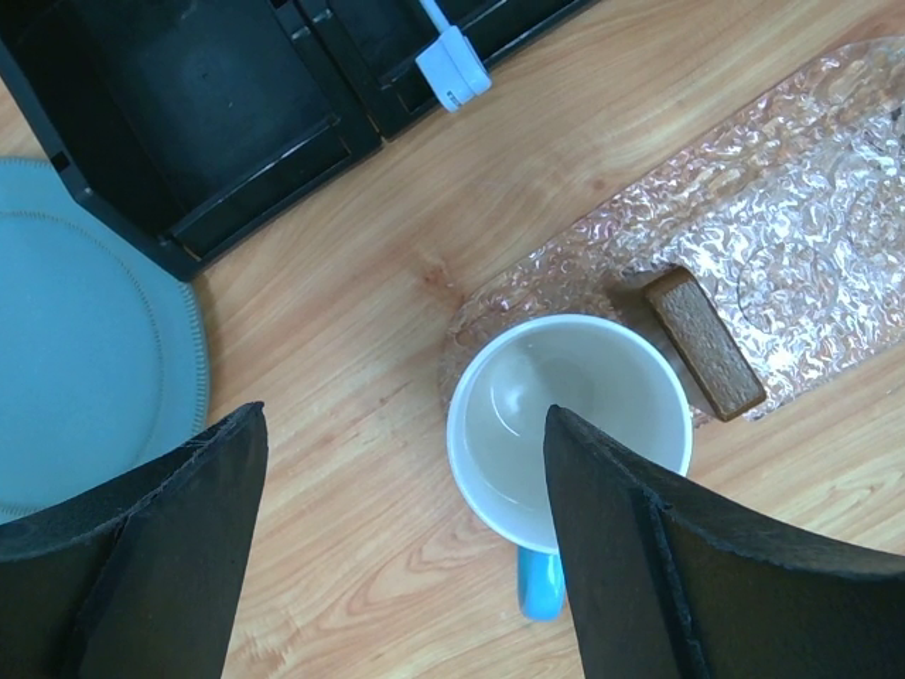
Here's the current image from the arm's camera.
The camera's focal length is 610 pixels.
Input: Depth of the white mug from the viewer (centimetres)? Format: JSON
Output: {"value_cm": 23.2}
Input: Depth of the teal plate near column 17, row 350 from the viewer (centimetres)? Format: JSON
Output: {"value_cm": 34.0}
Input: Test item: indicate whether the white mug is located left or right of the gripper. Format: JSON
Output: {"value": "right"}
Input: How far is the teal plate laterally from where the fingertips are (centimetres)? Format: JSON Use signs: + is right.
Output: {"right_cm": -21.9}
